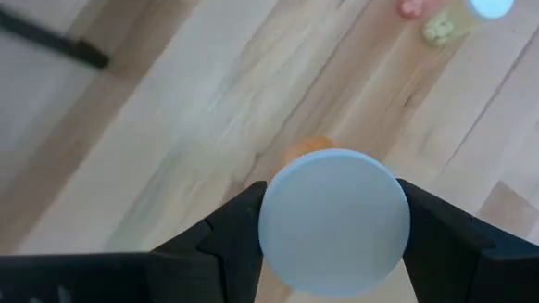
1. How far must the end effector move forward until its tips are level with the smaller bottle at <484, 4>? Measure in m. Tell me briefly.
0.088m more.
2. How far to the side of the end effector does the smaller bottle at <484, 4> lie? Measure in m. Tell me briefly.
0.094m to the right.
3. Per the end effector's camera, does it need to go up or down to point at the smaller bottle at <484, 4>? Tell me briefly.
Up, in the image.
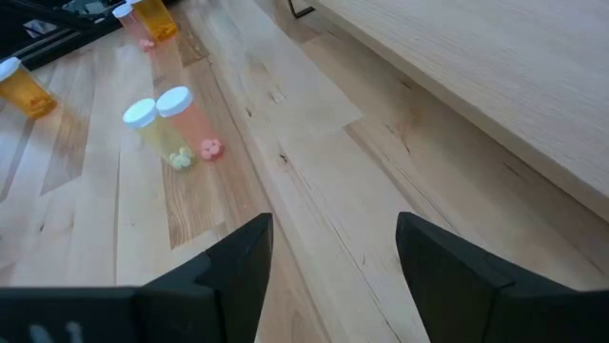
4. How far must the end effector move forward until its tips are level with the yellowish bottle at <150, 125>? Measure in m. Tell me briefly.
0.135m more.
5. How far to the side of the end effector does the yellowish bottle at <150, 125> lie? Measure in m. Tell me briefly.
0.131m to the left.
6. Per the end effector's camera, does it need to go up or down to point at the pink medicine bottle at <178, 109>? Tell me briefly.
Up, in the image.
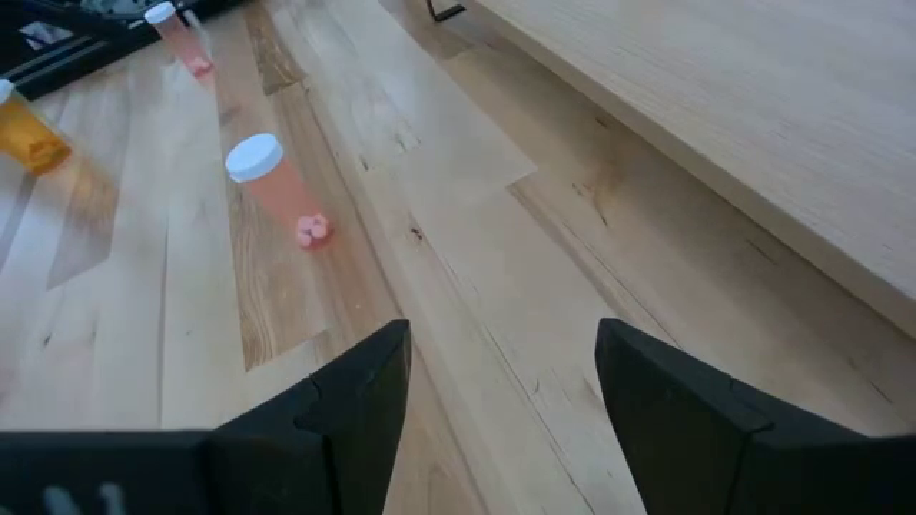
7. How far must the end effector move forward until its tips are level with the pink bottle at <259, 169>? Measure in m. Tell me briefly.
0.121m more.
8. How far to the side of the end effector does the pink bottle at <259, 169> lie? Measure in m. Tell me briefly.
0.107m to the left.
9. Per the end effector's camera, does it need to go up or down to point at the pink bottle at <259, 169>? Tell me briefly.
Up, in the image.
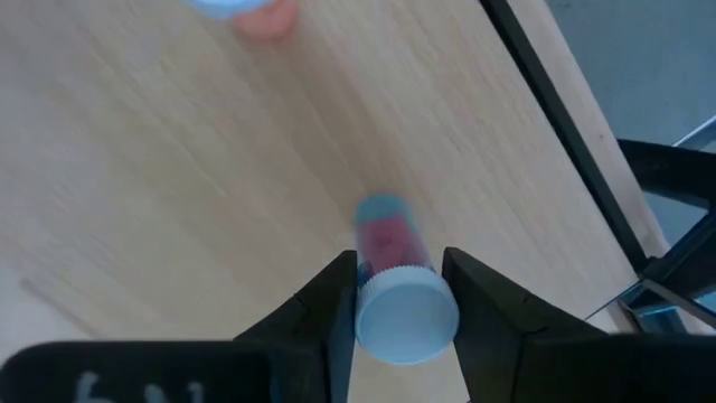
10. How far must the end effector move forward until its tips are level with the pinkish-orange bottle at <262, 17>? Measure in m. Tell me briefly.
0.039m more.
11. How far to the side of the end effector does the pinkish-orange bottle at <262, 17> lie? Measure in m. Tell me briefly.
0.044m to the left.
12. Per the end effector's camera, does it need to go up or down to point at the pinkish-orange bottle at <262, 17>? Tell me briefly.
Up, in the image.
